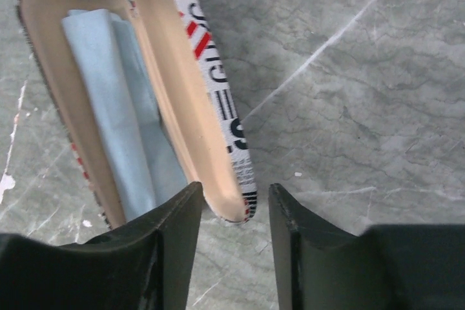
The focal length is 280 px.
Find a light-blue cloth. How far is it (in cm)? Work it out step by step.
Pixel: (101, 38)
Edges: (95, 117), (154, 97)
Size in pixels = sqrt((154 - 95)**2 + (117 - 97)**2) = 62 px
Real size ~ 3.7 cm
Distance = focal length * real size / size in pixels = 280 * 3.7 / 62 = 16.7 cm
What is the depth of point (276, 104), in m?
0.174
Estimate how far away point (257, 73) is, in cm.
17.3
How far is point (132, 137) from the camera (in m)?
0.165
